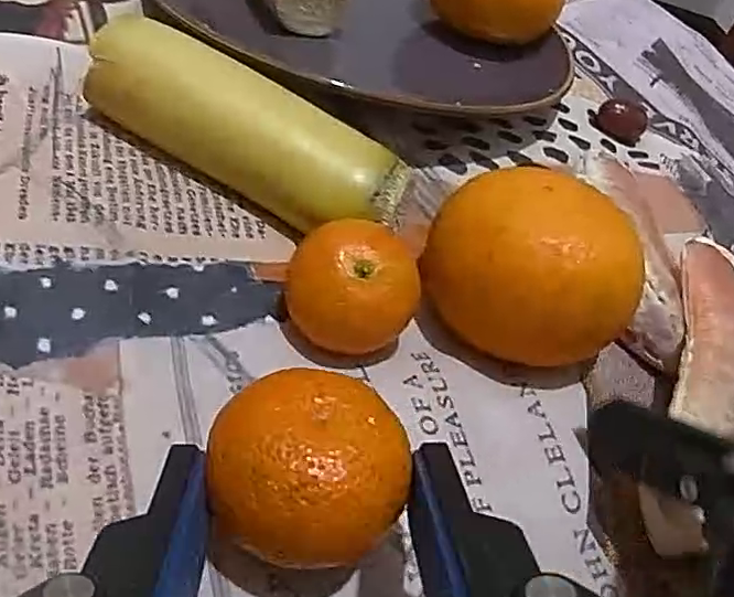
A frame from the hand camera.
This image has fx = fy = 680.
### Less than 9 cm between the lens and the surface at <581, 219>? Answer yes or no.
No

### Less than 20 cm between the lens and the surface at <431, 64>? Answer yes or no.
No

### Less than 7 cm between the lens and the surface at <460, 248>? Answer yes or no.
No

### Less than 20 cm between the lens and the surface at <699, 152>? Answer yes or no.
No

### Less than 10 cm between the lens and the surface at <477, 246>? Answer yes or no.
No

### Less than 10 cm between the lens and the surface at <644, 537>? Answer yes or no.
No

